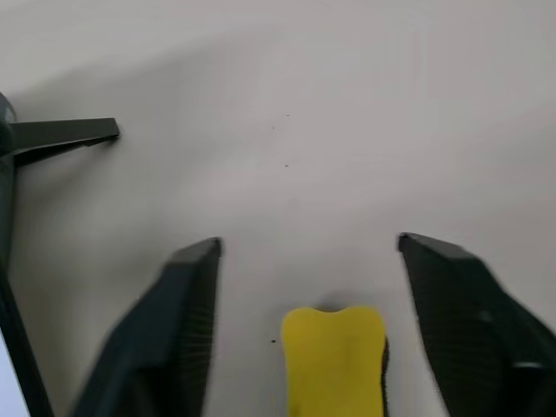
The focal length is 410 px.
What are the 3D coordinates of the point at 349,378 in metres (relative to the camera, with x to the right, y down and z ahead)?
(0.023, 0.054, 0.130)

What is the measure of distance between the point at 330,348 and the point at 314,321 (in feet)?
0.03

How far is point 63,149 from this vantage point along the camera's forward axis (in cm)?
22.1

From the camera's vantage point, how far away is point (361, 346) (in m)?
0.14

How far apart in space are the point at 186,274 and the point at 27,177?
0.19 metres

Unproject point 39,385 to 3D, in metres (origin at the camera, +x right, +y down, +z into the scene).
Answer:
(-0.079, 0.058, 0.132)

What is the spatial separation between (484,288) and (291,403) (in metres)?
0.08

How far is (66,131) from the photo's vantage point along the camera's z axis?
0.17 m

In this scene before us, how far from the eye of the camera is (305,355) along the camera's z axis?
13.5cm

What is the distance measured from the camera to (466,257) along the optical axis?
81mm

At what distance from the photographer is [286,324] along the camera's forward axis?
14.0 cm

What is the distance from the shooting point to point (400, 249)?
0.12 m

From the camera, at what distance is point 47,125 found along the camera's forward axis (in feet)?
0.54

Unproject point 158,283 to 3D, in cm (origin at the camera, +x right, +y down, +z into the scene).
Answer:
(-2.2, 1.4, 7.3)

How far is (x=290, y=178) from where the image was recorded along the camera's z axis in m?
0.19
